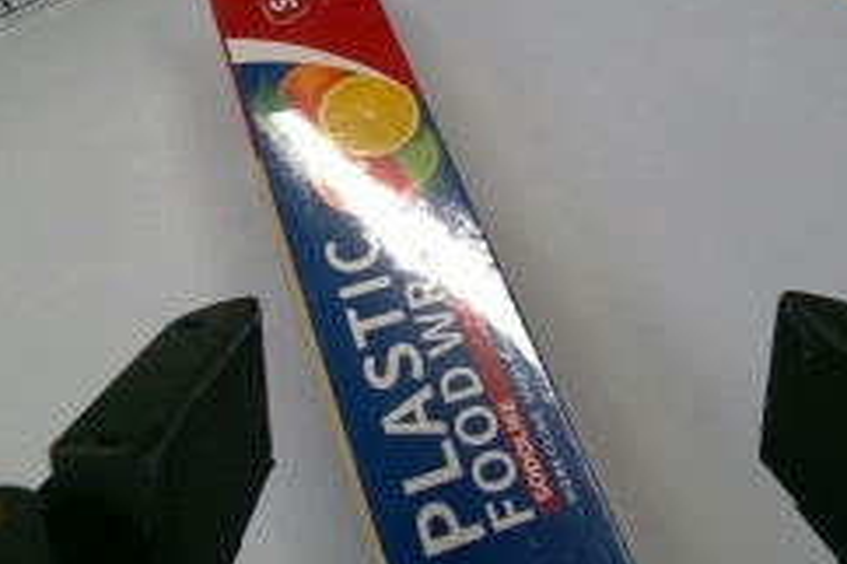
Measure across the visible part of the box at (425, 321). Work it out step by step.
Physical span ≈ 4.9 cm
Edges: (322, 368), (504, 287)
Span in pixels = √((504 − 322)² + (368 − 287)²) = 199 px
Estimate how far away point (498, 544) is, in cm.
16.2
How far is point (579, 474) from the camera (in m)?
0.169
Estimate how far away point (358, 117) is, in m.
0.216
